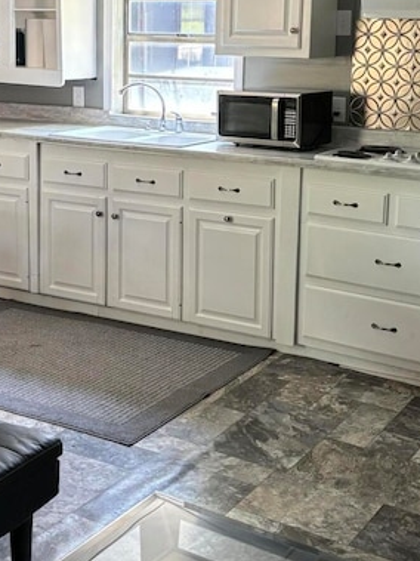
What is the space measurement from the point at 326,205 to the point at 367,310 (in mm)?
483

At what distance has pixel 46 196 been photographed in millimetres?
4848

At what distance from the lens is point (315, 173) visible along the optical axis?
4.10 metres

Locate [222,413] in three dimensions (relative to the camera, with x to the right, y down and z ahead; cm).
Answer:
(5, 51, 378)

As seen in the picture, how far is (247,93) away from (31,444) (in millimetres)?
2315

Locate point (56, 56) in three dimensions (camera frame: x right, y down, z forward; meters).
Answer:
(-0.84, -1.22, 5.03)

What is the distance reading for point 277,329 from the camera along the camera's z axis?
4391 mm

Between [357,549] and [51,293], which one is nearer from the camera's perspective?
[357,549]

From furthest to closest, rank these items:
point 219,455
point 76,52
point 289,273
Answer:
point 76,52
point 289,273
point 219,455

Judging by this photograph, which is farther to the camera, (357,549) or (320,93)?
(320,93)

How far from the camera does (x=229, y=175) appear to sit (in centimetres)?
429

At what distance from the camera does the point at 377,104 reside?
4450 mm

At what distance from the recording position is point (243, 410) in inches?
150

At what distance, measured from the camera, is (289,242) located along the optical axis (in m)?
4.23

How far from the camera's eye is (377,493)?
10.6 feet

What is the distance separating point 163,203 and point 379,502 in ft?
6.14

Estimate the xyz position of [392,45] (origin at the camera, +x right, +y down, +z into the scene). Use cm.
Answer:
(86, -111, 436)

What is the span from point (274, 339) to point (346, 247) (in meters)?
0.60

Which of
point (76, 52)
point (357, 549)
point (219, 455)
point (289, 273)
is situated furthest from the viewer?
point (76, 52)

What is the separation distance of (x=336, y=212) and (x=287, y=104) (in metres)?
0.56

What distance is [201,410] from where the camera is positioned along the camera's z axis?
3803 millimetres

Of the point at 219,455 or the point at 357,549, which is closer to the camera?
the point at 357,549

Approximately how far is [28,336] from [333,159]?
5.57 ft
